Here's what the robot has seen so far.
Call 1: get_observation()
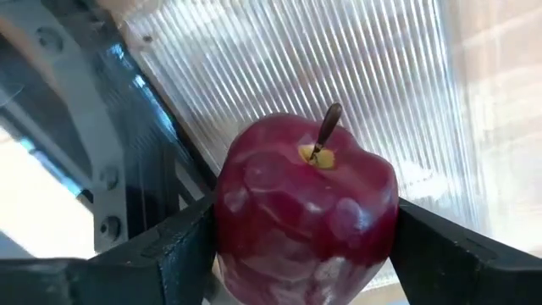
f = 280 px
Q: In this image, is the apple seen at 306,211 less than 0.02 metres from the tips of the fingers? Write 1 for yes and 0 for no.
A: 0
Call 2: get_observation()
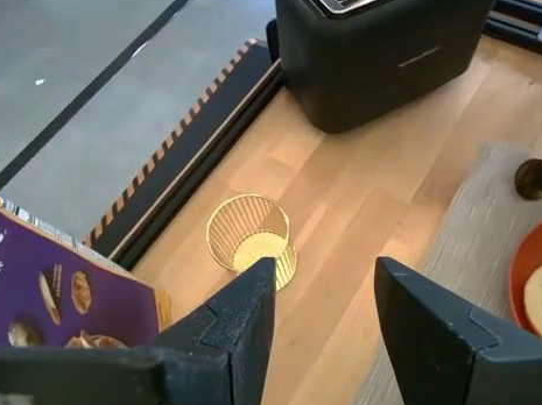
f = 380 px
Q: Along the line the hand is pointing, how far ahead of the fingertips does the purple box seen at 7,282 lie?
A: approximately 0.088 metres
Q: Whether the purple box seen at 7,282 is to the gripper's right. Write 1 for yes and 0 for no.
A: 0
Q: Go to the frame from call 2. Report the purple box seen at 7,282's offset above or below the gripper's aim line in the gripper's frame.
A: down 0.059 metres
